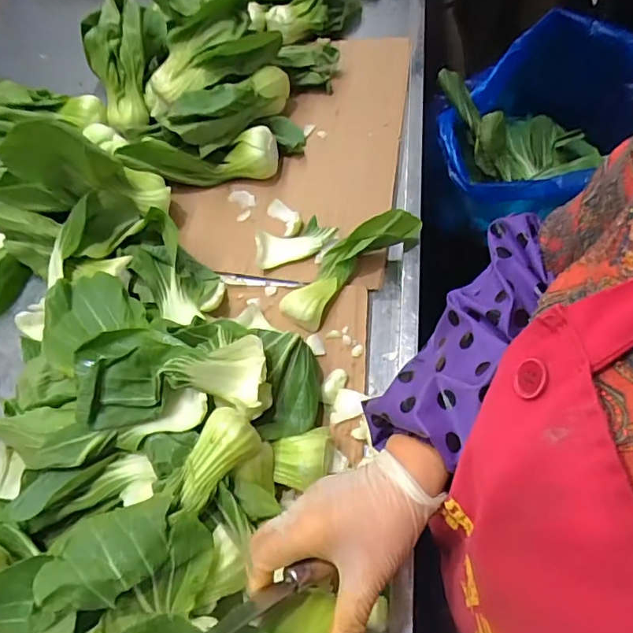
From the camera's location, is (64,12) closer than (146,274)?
No

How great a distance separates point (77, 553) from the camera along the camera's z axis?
0.374 m

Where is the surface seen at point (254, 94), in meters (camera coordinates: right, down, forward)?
(-0.073, -0.268, 0.633)

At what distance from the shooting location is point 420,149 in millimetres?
631

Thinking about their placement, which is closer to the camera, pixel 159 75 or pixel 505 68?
pixel 159 75

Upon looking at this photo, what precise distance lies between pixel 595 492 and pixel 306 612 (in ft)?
0.672

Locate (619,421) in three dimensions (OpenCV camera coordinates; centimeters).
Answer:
(12.3, 4.3, 20.3)

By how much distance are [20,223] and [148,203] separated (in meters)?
0.133

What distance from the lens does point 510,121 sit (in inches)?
34.24

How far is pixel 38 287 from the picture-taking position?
0.613 meters

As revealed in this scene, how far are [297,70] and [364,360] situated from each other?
40.7 centimetres

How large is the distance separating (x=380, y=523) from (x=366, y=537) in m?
0.012

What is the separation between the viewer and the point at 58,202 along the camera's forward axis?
591 mm

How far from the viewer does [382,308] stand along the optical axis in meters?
0.553

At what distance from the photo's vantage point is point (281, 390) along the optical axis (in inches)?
18.87

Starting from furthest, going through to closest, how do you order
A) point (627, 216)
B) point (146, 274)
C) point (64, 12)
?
point (64, 12), point (146, 274), point (627, 216)

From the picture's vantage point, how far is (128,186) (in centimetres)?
57.0

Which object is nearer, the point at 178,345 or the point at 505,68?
the point at 178,345

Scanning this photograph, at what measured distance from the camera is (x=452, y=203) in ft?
2.645

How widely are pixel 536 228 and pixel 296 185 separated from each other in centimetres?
36.0

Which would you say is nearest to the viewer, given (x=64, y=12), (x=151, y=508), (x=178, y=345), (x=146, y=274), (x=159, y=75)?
(x=151, y=508)

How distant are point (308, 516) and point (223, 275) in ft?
1.079

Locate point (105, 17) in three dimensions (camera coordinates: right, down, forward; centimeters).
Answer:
(-26.2, -37.2, 66.6)
